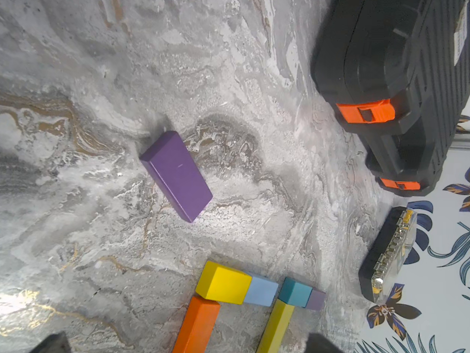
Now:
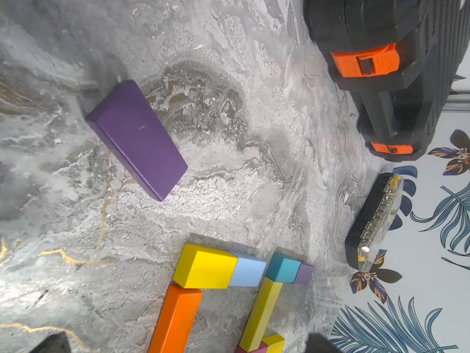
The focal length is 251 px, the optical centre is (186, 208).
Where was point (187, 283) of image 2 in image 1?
[207, 295]
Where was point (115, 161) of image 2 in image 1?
[157, 189]
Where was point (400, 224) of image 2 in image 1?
[417, 258]
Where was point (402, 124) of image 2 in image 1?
[408, 162]
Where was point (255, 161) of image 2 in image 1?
[269, 192]
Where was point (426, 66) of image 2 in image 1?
[424, 114]
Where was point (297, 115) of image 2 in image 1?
[307, 154]
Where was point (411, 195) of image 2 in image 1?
[427, 229]
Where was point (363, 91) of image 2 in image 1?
[366, 134]
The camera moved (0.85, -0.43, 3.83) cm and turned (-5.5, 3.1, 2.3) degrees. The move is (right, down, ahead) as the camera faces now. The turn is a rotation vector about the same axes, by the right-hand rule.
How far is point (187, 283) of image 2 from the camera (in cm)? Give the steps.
Same point in image 1: (207, 295)
Lens distortion: small, but non-square pixels can throw off triangulation
Depth ~ 19.4 cm
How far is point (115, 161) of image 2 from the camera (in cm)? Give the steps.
Same point in image 1: (157, 189)
Lens distortion: small
With the camera's turn undone = (157, 189) rotated by (5.5, -3.1, -2.3) degrees = (141, 166)
Parallax in x = 141 - 115 = 26 px
Pixels from centre = 141 - 186 = -45 px
Depth = (focal length * move right - pixels from centre * move ahead) / parallax = (251 * 0.85 - (-45) * 3.83) / 26 = (213.35 - (-172.35)) / 26 = 385.7 / 26 = 14.8 cm
